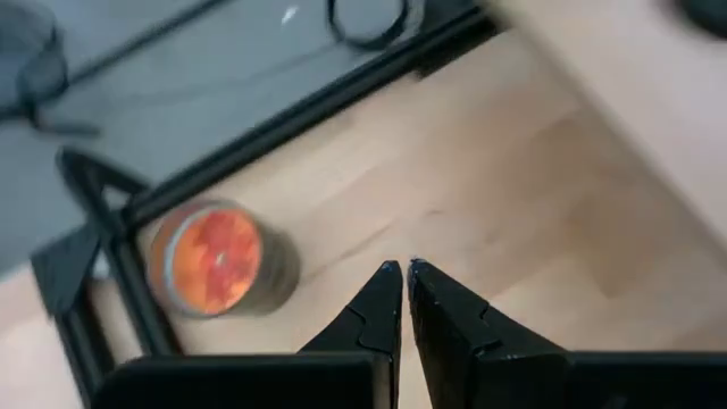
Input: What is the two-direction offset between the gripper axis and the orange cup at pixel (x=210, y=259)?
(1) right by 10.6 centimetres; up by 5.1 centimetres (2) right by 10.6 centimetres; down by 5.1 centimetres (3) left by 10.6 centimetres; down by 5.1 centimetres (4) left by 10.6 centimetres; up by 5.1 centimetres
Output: 3
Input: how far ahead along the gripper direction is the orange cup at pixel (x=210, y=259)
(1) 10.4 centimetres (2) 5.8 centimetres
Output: 1
